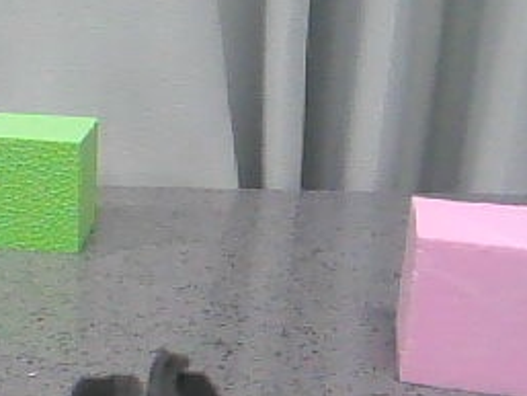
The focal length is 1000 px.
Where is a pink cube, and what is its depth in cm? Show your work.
Location: (497, 282)
Endpoints: (482, 390), (507, 205)
Size in pixels = sqrt((507 - 482)^2 + (390 - 205)^2) = 187 px
Physical size ≈ 7.6 cm
Distance from the camera = focal length * physical size / size in pixels = 1000 * 7.6 / 187 = 40.6 cm
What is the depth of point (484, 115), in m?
0.68
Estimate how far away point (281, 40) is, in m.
0.64
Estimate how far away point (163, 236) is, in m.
0.55
